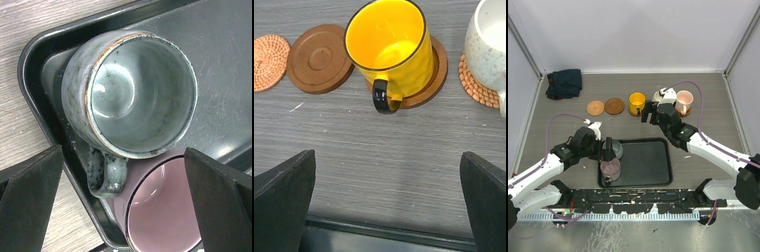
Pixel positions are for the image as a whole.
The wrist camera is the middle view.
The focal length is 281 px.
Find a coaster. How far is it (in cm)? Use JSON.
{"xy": [438, 82], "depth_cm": 34.3}
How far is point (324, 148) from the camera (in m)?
0.371
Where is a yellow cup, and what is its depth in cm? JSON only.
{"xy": [387, 42], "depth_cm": 35.5}
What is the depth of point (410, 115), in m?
0.352
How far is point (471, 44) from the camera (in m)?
0.274
